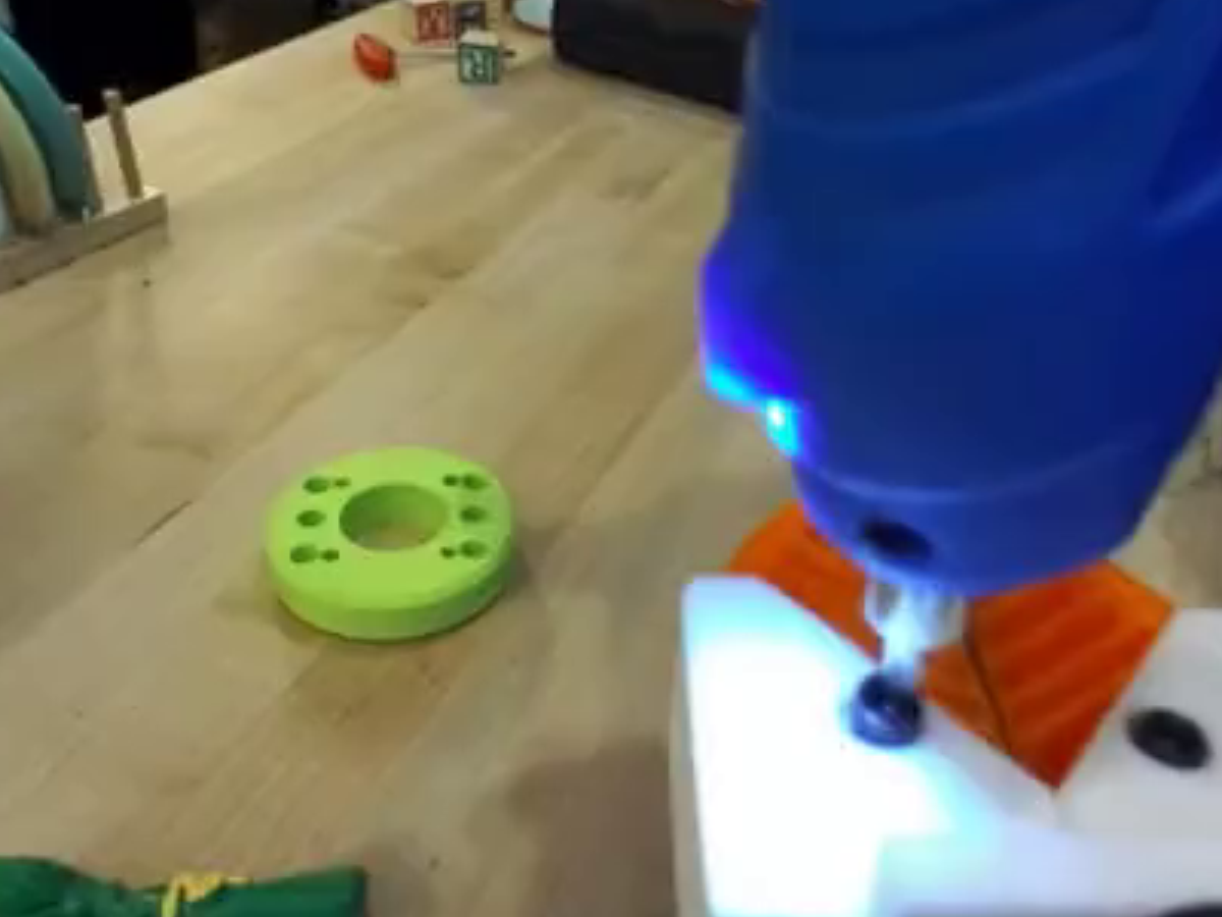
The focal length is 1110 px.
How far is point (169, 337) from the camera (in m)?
0.525
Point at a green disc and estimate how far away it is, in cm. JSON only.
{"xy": [389, 530], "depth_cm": 41.6}
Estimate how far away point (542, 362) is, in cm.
52.8
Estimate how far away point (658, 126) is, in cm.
78.8
